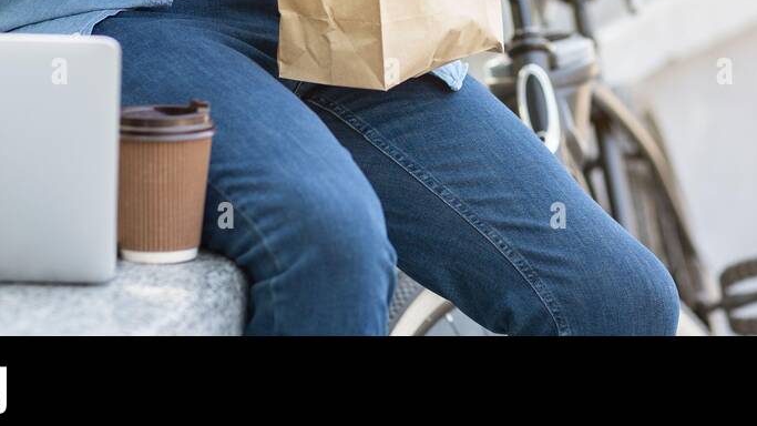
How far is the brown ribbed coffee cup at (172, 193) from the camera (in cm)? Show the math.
Edge pixels: (167, 104), (162, 264)
Actual size ≈ 15.0 cm
Size in the image = √((167 − 162)² + (264 − 104)²) = 160 px
Focal length ≈ 1750 px
Distance from the camera = focal length × actual size ÷ size in the image = 1750 × 15.0 ÷ 160 = 164.1 cm
